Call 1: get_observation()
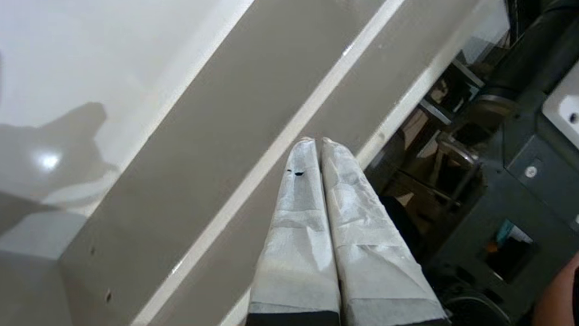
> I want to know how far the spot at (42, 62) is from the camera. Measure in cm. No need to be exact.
Roughly 30 cm
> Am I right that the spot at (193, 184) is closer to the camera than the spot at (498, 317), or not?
Yes
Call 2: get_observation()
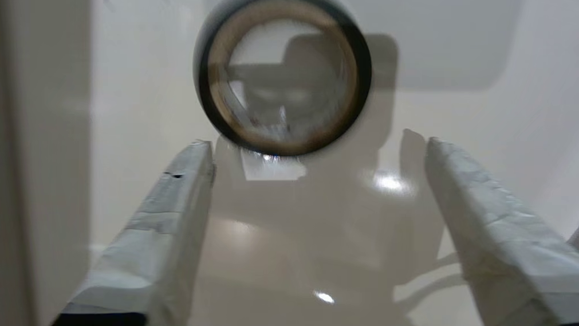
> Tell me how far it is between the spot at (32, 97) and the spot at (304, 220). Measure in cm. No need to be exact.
Roughly 13 cm
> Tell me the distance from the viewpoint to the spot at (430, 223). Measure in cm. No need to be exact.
Roughly 19 cm
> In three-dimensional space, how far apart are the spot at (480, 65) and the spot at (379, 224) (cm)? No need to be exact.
Roughly 9 cm
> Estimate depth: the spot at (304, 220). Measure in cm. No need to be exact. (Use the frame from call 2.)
Roughly 19 cm
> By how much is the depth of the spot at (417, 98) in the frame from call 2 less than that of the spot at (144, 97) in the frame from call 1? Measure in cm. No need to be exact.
20 cm
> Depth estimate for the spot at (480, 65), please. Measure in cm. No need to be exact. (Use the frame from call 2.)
Roughly 15 cm
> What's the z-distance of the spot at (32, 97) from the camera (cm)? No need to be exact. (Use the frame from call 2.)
Roughly 16 cm
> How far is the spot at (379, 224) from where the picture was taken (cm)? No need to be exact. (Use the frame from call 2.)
Roughly 19 cm
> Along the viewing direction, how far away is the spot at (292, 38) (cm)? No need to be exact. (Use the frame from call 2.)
Roughly 15 cm
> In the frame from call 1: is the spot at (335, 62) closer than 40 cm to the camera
Yes
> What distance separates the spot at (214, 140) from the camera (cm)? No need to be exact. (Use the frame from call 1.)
Roughly 32 cm
